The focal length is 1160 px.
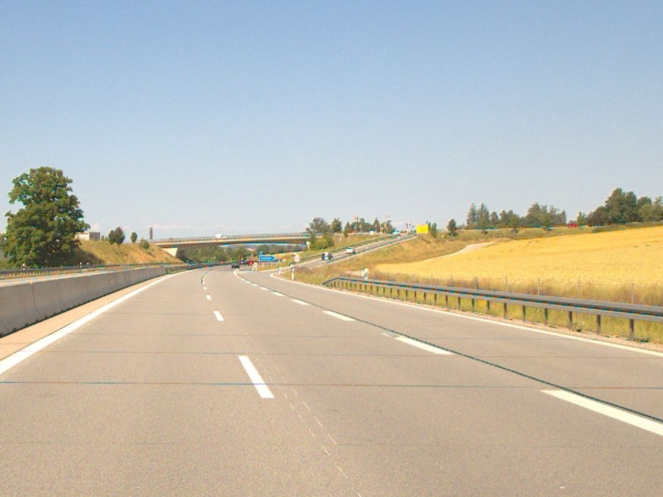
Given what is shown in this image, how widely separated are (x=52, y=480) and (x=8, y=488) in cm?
46

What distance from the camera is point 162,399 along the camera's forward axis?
42.2 feet

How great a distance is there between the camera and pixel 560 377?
16343 mm

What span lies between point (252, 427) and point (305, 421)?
24.2 inches

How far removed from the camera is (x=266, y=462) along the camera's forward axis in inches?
357

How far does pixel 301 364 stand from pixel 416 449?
8042 millimetres

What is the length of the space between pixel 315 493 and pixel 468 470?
5.15 feet

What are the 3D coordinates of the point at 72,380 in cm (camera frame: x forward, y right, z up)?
(1474, -333, -162)

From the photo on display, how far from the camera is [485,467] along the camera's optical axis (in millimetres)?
9039

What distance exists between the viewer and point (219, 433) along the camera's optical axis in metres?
10.4

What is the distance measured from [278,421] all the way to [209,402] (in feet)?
5.20

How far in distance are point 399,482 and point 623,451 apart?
102 inches

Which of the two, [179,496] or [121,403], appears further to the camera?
[121,403]

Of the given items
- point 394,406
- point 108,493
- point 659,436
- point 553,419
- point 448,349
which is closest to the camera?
point 108,493

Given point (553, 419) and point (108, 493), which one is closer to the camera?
point (108, 493)

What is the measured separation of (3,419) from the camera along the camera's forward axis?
1103 centimetres

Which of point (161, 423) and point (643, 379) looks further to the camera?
point (643, 379)

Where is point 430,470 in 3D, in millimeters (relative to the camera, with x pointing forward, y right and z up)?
(8790, 734, -1588)

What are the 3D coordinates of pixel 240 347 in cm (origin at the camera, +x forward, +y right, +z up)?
(2085, -165, -171)

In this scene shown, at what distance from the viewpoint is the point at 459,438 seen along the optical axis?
1044 centimetres

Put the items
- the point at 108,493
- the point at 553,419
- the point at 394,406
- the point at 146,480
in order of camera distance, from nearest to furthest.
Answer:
1. the point at 108,493
2. the point at 146,480
3. the point at 553,419
4. the point at 394,406

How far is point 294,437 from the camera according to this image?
1026 centimetres

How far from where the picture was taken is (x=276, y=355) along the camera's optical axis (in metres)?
19.1
